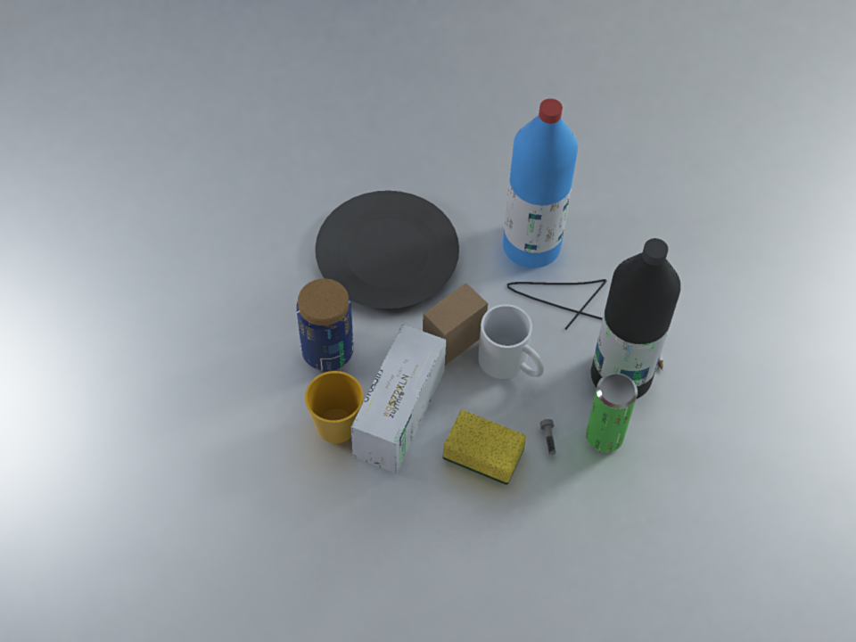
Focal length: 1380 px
**Question:** Please tell me the depth of the plate at (388, 249) as seen from the camera.
A: 1.46 metres
B: 0.73 metres
C: 1.03 metres
D: 2.06 metres
**Answer:** D: 2.06 metres

**Question:** Estimate how far from the lens pixel (781, 8) is.
A: 1.08 metres
B: 2.34 metres
**Answer:** B: 2.34 metres

**Question:** how far away is the bolt at (549, 438) from the camera in this shot
A: 9.05 metres
B: 4.13 metres
C: 1.89 metres
**Answer:** C: 1.89 metres

**Question:** Give me the range from the camera to the box at (399, 399).
A: 0.92 metres
B: 3.65 metres
C: 1.83 metres
**Answer:** C: 1.83 metres

